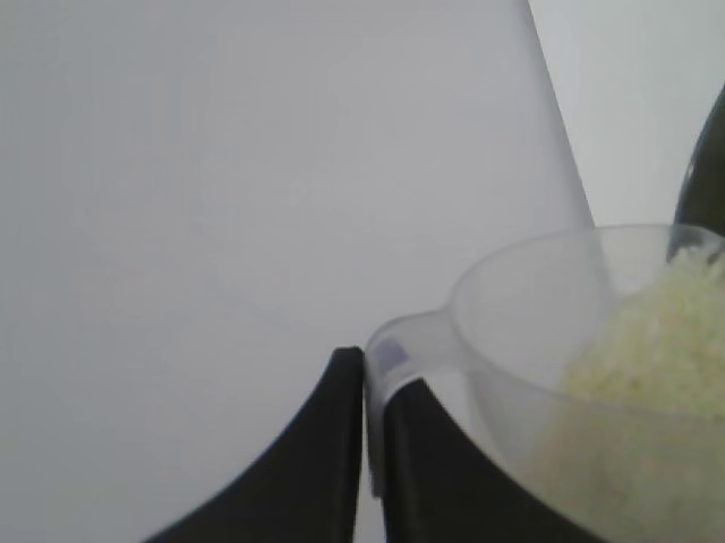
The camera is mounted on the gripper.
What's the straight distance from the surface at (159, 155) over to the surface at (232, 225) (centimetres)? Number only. 7.5
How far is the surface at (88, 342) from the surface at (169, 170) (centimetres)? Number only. 13.1
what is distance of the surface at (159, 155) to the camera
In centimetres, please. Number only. 42.7
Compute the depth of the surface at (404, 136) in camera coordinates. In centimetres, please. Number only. 48.4
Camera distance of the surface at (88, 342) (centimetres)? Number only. 39.1
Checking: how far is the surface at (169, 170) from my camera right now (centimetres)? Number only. 42.6
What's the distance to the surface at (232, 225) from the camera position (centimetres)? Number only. 42.2
